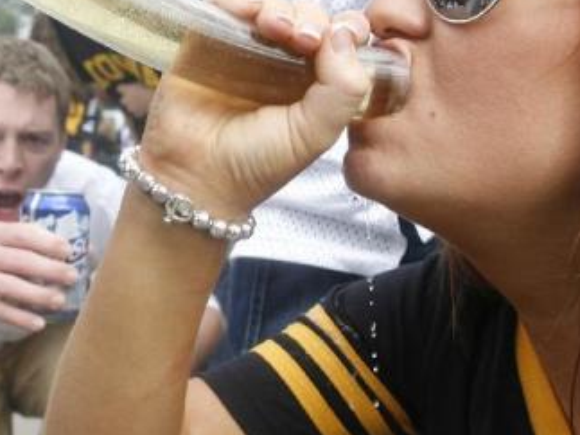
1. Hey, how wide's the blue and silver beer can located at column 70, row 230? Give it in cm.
6.3
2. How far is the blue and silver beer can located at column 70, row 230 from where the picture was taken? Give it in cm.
114.6
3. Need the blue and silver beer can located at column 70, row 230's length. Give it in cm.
11.3
